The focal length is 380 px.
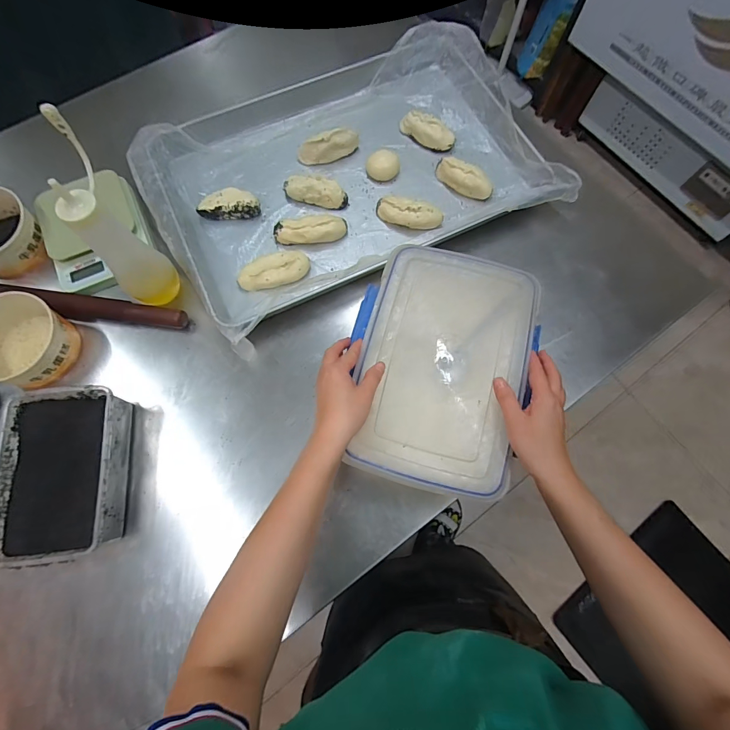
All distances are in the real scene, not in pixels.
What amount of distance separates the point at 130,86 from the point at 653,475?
6.376 ft

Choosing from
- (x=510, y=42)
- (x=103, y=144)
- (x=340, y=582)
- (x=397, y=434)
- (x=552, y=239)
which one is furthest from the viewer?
(x=510, y=42)

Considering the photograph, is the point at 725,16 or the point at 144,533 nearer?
the point at 144,533

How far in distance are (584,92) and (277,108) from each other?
1.78 metres

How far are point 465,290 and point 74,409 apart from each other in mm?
562

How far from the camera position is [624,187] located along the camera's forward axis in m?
1.94

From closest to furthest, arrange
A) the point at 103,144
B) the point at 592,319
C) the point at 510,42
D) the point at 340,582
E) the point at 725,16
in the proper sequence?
the point at 340,582
the point at 592,319
the point at 103,144
the point at 725,16
the point at 510,42

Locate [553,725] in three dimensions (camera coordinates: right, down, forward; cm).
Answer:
(10.5, 20.0, 20.9)

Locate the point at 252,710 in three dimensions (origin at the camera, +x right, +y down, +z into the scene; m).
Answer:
(-0.088, 0.271, 0.296)

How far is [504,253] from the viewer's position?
67.4cm

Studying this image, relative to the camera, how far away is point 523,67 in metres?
1.96

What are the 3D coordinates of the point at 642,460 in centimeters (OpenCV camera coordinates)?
(103.4, 35.6, 140.6)

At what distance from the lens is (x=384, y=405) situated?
1.501 ft

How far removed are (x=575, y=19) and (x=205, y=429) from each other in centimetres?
218.2

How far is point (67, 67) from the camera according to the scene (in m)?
1.35

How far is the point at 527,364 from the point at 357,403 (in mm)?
222

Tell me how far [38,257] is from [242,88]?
609 millimetres

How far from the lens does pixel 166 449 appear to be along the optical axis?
550 mm

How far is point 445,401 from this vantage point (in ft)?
1.50

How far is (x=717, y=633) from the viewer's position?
30.9 cm

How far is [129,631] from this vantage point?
18.54 inches

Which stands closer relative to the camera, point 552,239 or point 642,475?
point 552,239

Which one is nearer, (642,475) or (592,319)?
(592,319)
